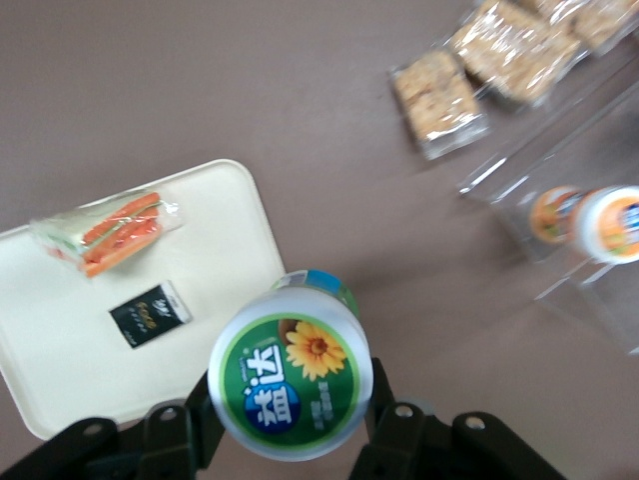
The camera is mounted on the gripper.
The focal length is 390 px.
Next, the distance between the spot at (180, 240) and the tray near (49, 356). [inches]
9.2 in
Determine whether the spot at (449, 50) or the tray near (49, 356) is closer to the camera.
the spot at (449, 50)
Depth to the spot at (337, 247), please. [inches]
17.8 in
From this vantage point, how far off is the spot at (248, 258) (inches)?
17.9 in
Please report the distance between the lens and the spot at (536, 36). [inches]
14.6 in
depth of the spot at (180, 240)
[inches]
17.9 in
From where this photo was taken, how far away is the spot at (212, 15) (inches)?
16.5 in
Depth estimate for the spot at (129, 18), please. [inches]
16.7 in
